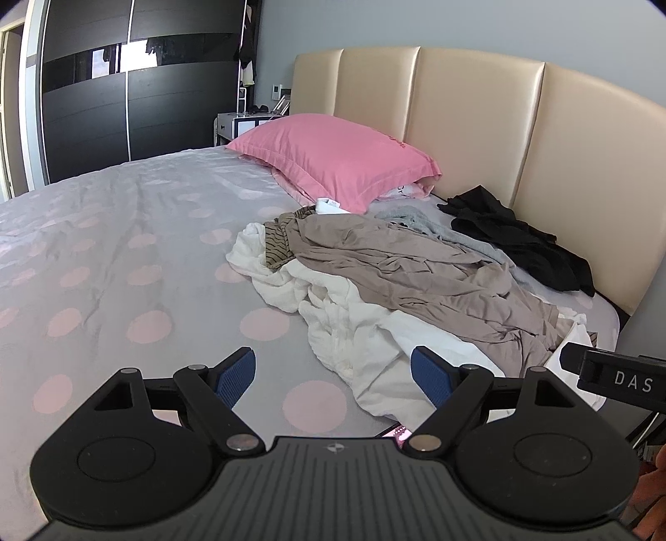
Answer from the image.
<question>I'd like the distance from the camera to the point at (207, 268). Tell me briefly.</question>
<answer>The distance between the lens and the point at (207, 268) is 52.2 cm.</answer>
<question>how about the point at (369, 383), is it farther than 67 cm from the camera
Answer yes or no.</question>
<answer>no</answer>
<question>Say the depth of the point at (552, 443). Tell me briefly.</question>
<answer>The depth of the point at (552, 443) is 5.1 cm.</answer>
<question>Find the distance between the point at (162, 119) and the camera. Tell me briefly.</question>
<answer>From the viewpoint of this photo, the point at (162, 119) is 207.3 cm away.</answer>
